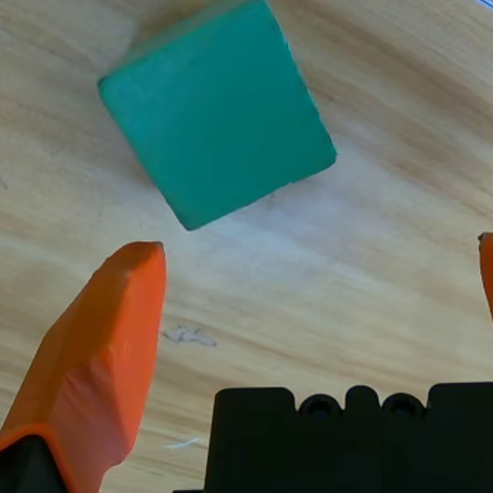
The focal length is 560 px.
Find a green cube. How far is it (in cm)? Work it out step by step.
Pixel: (216, 110)
Edge pixels: (136, 152), (300, 70)
Apparent size = √((300 − 136)² + (152 − 70)²) = 183 px
Actual size ≈ 4.0 cm
Depth = focal length × actual size / apparent size = 560 × 4.0 / 183 = 12.2 cm
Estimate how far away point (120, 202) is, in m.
0.172
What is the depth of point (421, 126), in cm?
17.0
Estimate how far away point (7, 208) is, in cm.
16.9
